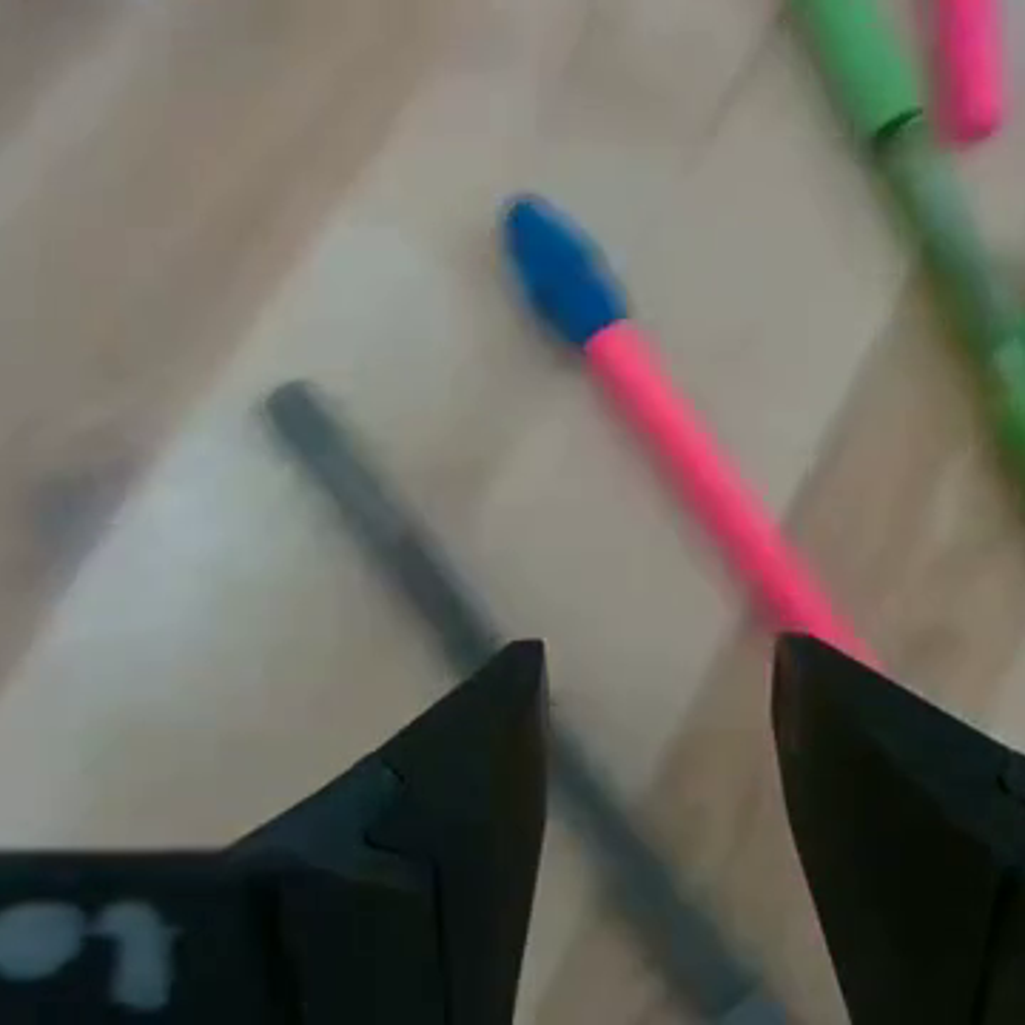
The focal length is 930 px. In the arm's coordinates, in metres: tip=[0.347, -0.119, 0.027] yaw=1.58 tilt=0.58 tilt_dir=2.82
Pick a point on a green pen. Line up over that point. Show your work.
Green pen: at (869, 69)
Where the gripper would land: (609, 690)
Gap right in the picture: about 0.044 m
Gap up in the picture: about 0.104 m
Picture right, in the arm's axes = (cos(yaw), sin(yaw)) = (cos(1.58), sin(1.58)) = (-0.009, 1.000)
Picture up, in the arm's axes = (-sin(yaw), cos(yaw)) = (-1.000, -0.009)
Move = gap right * picture right + gap up * picture up = 0.044 * (-0.009, 1.000) + 0.104 * (-1.000, -0.009) = (-0.104, 0.043) m
Target = tip + move = (0.347, -0.119) + (-0.104, 0.043) = (0.243, -0.076) m
Distance to move = sqrt((-0.104)^2 + 0.043^2) = 0.113 m
Already lined up (within 0.02 m)? 0.113 >= 0.02, so no
